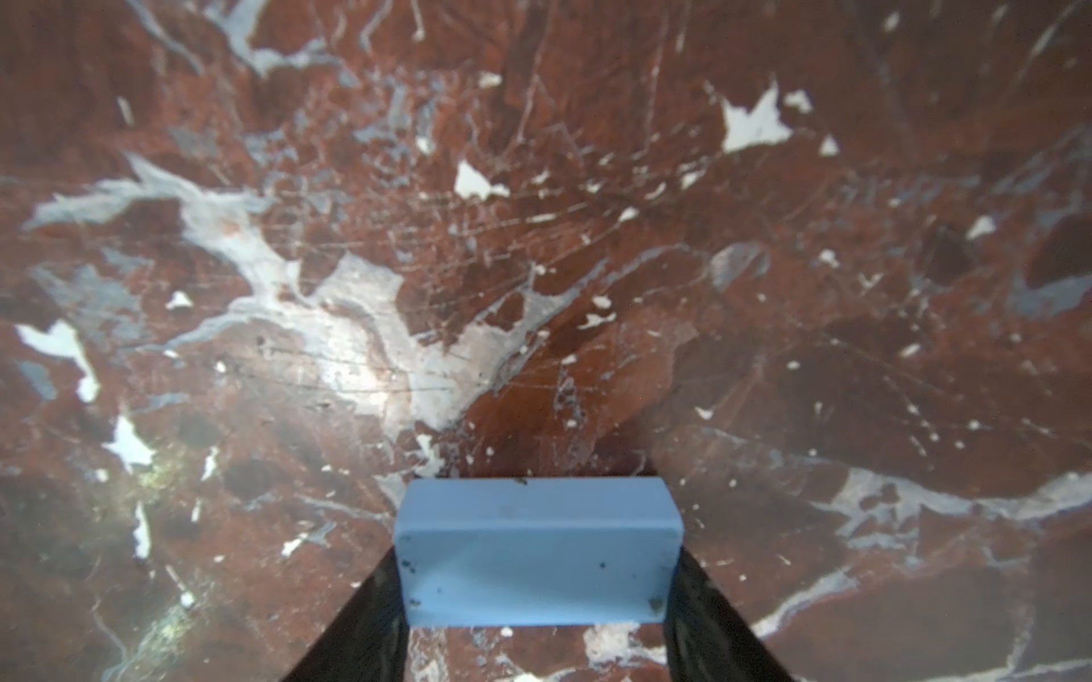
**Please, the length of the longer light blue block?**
About 6 centimetres, I think.

